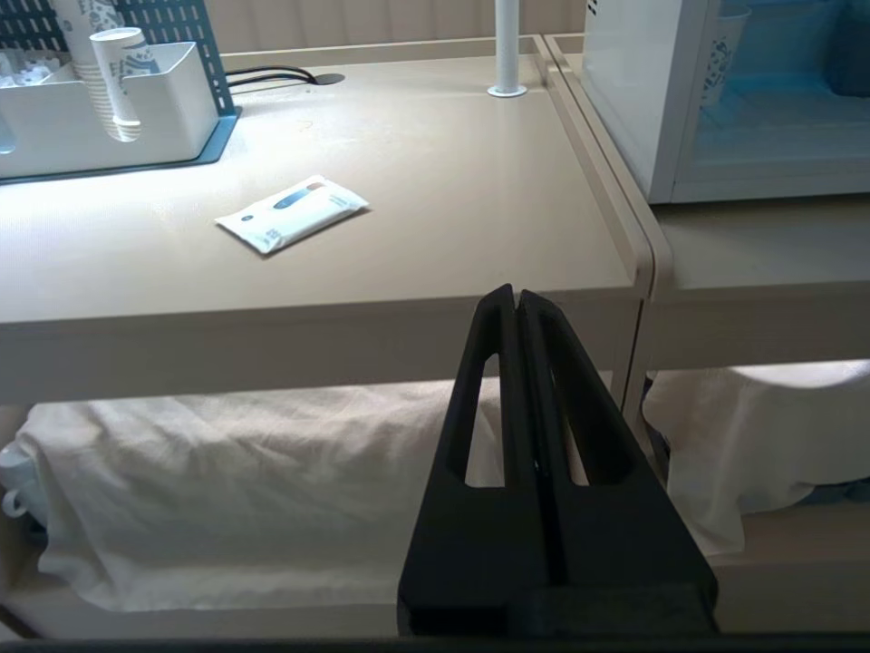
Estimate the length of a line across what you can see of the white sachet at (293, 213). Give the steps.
Physical size ≈ 12.0 cm
Edge pixels: (240, 237), (347, 190)
Size in pixels = sqrt((347 - 240)^2 + (237 - 190)^2) = 117 px
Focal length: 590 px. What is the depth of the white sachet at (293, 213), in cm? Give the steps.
Distance = focal length * physical size / size in pixels = 590 * 12.0 / 117 = 60.5 cm
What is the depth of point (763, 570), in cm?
83.0
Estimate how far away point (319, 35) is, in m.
1.00
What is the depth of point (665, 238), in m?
0.49
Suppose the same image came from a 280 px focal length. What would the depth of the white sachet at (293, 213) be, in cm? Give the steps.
Distance = focal length * physical size / size in pixels = 280 * 12.0 / 117 = 28.7 cm
